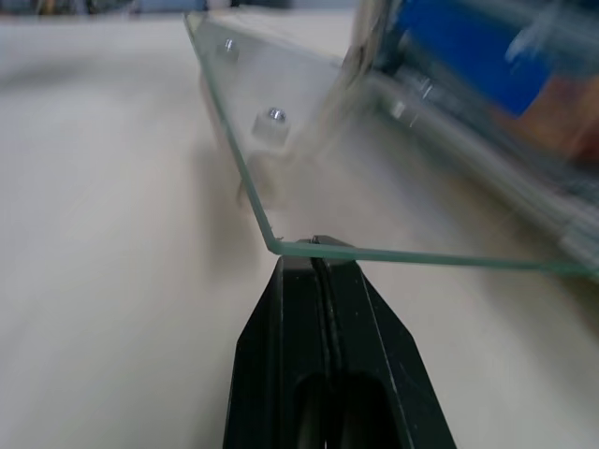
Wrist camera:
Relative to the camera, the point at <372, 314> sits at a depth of 6.5 centimetres.
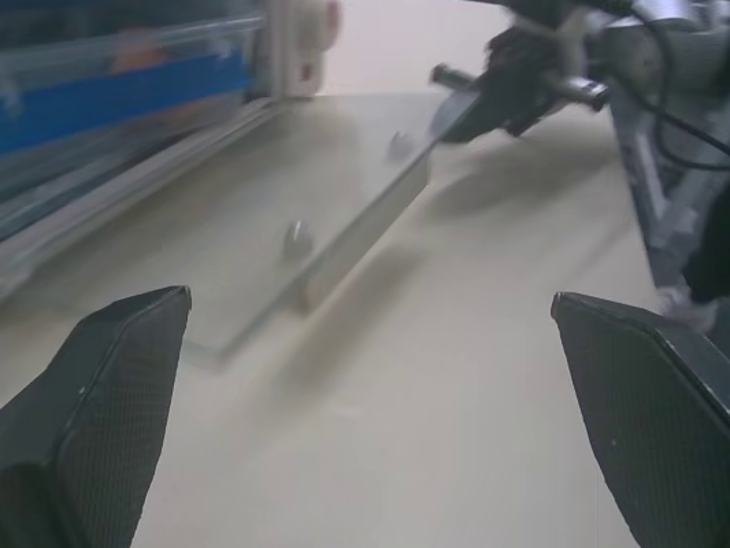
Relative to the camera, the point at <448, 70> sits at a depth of 40.1 centimetres.
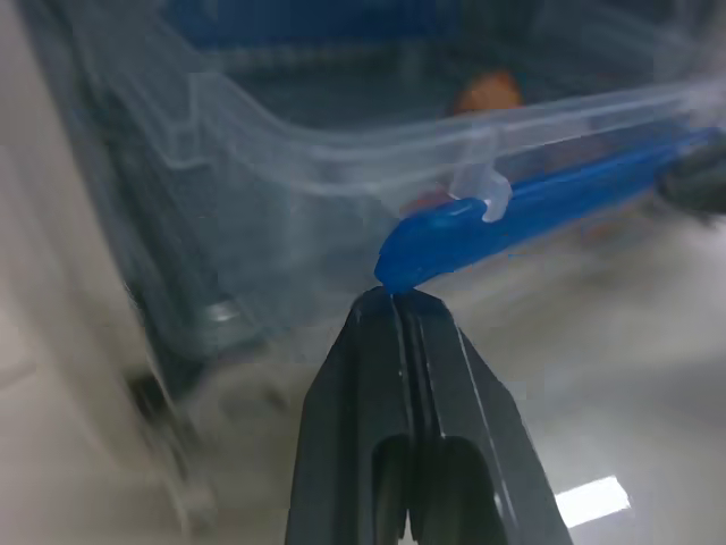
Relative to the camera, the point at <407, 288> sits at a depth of 8.8 centimetres.
